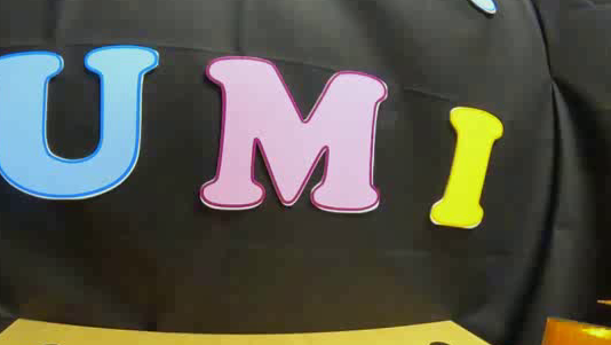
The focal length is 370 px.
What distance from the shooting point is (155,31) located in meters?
0.567

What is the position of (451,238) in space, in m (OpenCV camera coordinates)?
(0.357, 0.158, 0.818)

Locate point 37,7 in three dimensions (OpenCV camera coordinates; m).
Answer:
(-0.445, -0.381, 0.482)

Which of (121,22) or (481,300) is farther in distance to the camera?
(481,300)

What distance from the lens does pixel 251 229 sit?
0.669 meters

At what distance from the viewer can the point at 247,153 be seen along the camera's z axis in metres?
0.643

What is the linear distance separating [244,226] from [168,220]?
0.140 meters

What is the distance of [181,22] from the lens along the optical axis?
0.581m

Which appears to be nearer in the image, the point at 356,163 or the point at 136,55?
the point at 136,55

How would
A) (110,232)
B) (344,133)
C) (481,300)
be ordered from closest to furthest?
1. (110,232)
2. (344,133)
3. (481,300)

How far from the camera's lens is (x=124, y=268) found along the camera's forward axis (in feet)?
1.982

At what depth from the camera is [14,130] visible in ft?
1.596

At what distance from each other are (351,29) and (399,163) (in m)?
0.314

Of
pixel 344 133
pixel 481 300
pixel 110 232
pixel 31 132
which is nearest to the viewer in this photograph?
pixel 31 132

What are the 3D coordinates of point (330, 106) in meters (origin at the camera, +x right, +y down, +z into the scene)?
(0.051, -0.141, 0.683)

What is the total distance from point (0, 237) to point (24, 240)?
0.175ft

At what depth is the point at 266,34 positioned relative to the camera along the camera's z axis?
24.93 inches

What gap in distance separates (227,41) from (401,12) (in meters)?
0.391

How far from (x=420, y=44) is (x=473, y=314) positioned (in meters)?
0.770

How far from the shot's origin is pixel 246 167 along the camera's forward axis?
0.646 metres

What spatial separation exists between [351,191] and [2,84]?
2.279ft

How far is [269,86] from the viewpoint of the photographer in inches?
25.30

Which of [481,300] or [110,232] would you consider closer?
[110,232]
